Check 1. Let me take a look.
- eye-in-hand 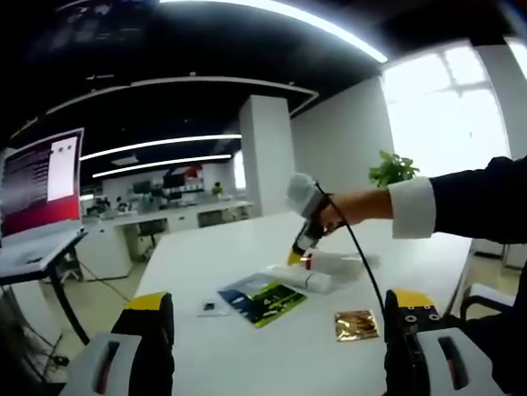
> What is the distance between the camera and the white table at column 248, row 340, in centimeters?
22.1 cm
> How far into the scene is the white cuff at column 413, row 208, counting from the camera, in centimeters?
24.6 cm
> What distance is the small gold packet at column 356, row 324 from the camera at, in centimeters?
21.2 cm
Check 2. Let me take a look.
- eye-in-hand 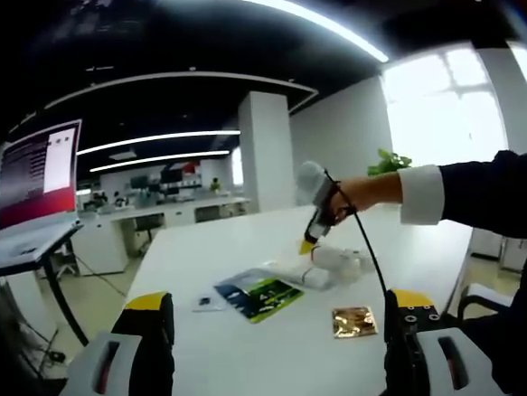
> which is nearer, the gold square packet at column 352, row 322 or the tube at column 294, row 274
the gold square packet
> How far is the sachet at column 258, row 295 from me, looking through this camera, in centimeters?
32.4 cm
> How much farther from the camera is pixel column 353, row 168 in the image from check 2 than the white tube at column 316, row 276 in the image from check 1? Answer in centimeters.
255.3 cm
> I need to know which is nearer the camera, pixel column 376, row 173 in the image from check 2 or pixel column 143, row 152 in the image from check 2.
pixel column 376, row 173 in the image from check 2
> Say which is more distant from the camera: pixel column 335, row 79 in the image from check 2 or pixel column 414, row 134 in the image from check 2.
pixel column 335, row 79 in the image from check 2
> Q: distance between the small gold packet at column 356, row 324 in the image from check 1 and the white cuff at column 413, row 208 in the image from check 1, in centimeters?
20.9 cm
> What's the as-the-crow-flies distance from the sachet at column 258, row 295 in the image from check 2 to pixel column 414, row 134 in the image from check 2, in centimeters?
258.8 cm
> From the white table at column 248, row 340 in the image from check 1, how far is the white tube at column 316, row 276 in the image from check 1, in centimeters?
18.4 cm
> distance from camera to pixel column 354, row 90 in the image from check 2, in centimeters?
253.6 cm
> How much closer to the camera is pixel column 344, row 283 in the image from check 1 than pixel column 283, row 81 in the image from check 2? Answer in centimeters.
241.0 cm
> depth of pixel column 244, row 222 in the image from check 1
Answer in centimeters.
114.2 cm
